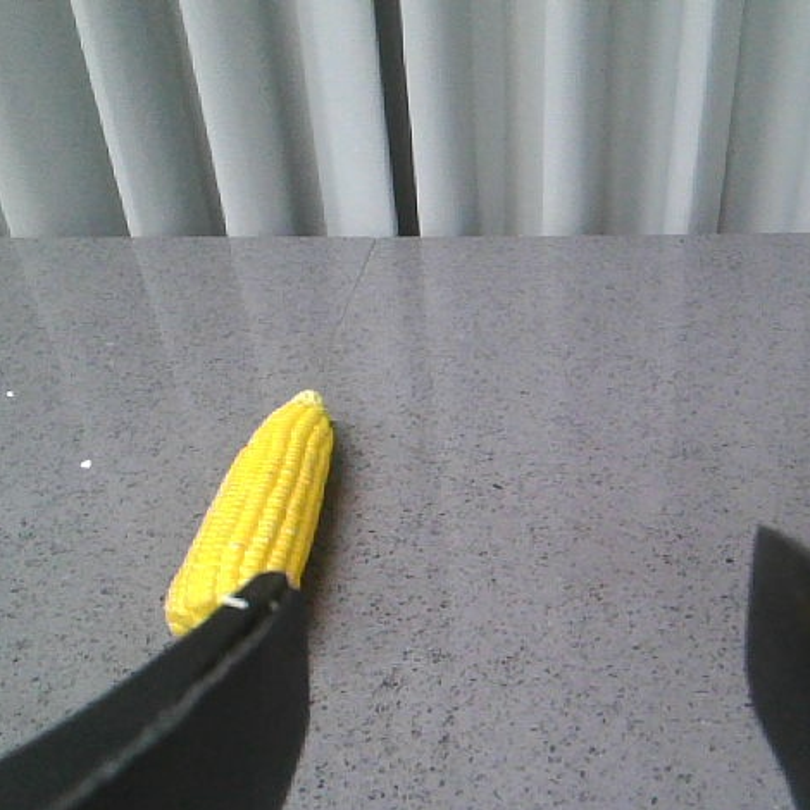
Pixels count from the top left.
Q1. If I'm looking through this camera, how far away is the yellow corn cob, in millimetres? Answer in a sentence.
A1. The image puts the yellow corn cob at a depth of 367 mm.

